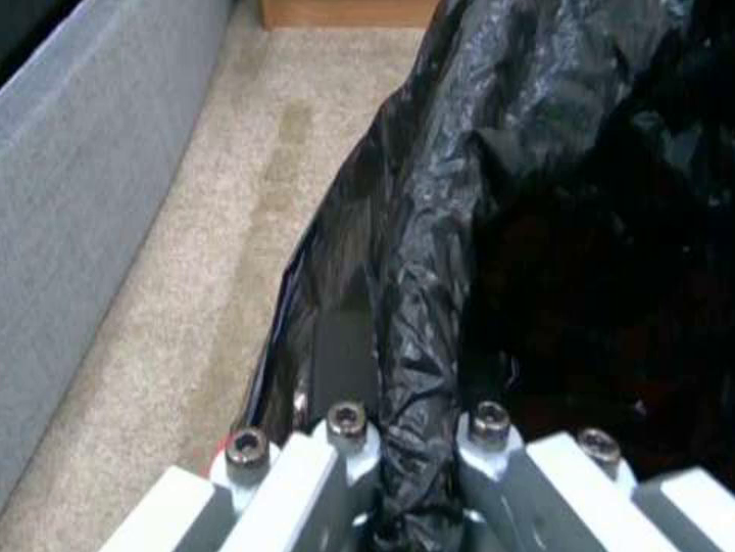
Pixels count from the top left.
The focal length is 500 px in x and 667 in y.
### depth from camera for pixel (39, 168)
approximately 406 mm

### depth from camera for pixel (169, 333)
approximately 498 mm

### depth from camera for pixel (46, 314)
approximately 422 mm

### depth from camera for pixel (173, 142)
approximately 638 mm

